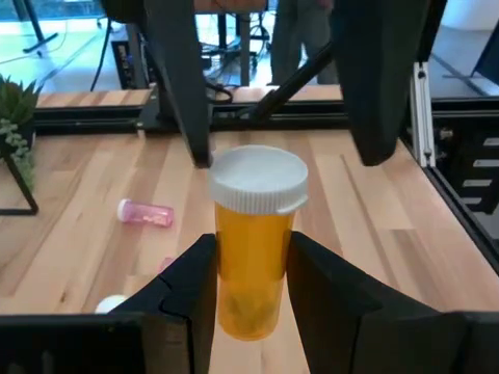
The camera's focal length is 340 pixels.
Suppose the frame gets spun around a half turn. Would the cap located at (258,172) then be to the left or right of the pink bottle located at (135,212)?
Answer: left
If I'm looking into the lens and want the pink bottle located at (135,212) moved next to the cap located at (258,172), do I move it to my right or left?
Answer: left
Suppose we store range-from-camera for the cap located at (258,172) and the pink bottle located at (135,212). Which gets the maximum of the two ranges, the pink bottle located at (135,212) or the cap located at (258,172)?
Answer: the pink bottle
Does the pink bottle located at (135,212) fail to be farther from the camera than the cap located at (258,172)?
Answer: no
